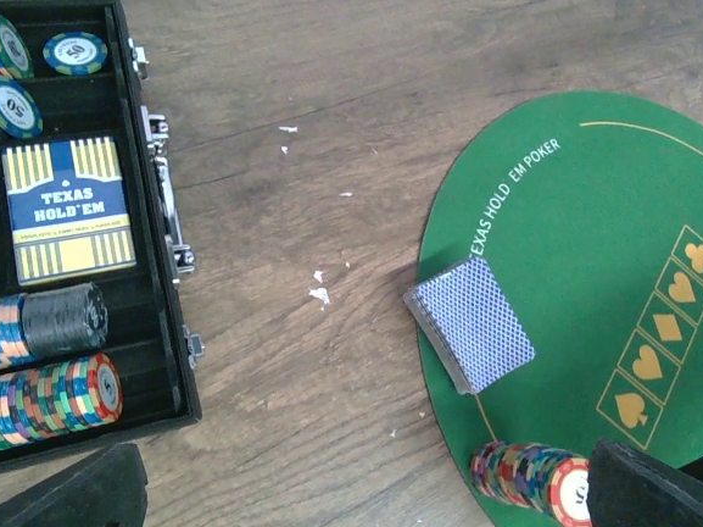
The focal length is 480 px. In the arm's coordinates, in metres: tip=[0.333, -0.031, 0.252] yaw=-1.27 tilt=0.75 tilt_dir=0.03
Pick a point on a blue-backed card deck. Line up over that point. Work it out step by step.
Blue-backed card deck: pixel (459, 308)
Spot straight below the gripper: (280, 448)
Offset right in the picture: about 0.124 m
Offset up in the picture: about 0.096 m
Picture right, in the arm's axes = (cos(yaw), sin(yaw)) = (cos(-1.27), sin(-1.27)) = (0.296, -0.955)
Picture up, in the arm's axes = (-sin(yaw), cos(yaw)) = (0.955, 0.296)
Move = offset right * picture right + offset up * picture up = 0.124 * (0.296, -0.955) + 0.096 * (0.955, 0.296) = (0.128, -0.090) m
Goal = tip + move = (0.333, -0.031) + (0.128, -0.090) = (0.461, -0.121) m
Distance to move = sqrt(0.128^2 + (-0.090)^2) = 0.156 m
Lined up before the move (within 0.02 m)? 0.156 >= 0.02, so no
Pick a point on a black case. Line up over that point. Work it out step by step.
Black case: pixel (154, 350)
Spot straight below the gripper: (280, 448)
Offset right in the picture: about -0.082 m
Offset up in the picture: about 0.059 m
Picture right, in the arm's axes = (cos(yaw), sin(yaw)) = (cos(-1.27), sin(-1.27)) = (0.296, -0.955)
Picture up, in the arm's axes = (-sin(yaw), cos(yaw)) = (0.955, 0.296)
Move = offset right * picture right + offset up * picture up = -0.082 * (0.296, -0.955) + 0.059 * (0.955, 0.296) = (0.032, 0.096) m
Goal = tip + move = (0.333, -0.031) + (0.032, 0.096) = (0.365, 0.065) m
Distance to move = sqrt(0.032^2 + 0.096^2) = 0.101 m
Lined up before the move (within 0.02 m)? 0.101 >= 0.02, so no
